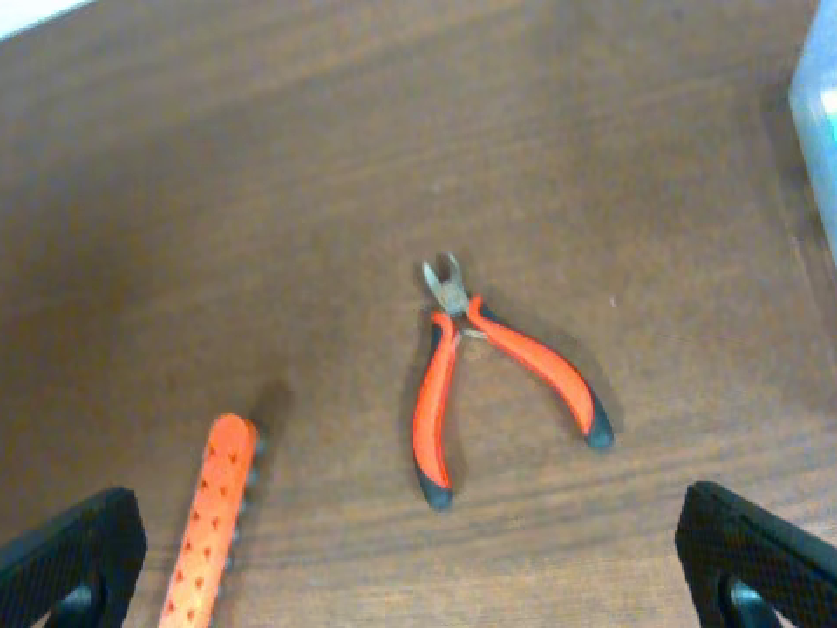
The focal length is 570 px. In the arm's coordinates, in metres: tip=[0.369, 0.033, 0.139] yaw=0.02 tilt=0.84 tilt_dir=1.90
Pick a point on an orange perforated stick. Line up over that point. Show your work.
Orange perforated stick: at (232, 438)
Where the gripper would land: (528, 515)
Error right in the picture ≈ -0.127 m
Error up in the picture ≈ 0.032 m
Picture right, in the arm's axes = (cos(yaw), sin(yaw)) = (cos(0.02), sin(0.02)) = (1.000, 0.020)
Picture up, in the arm's axes = (-sin(yaw), cos(yaw)) = (-0.020, 1.000)
Move = error right · picture right + error up · picture up = -0.127 · (1.000, 0.020) + 0.032 · (-0.020, 1.000) = (-0.128, 0.029) m
Goal = tip + move = (0.369, 0.033) + (-0.128, 0.029) = (0.241, 0.062) m
Distance to move = √((-0.128)² + 0.029²) = 0.131 m
Lined up already (within 0.02 m)? 0.131 ≥ 0.02, so no
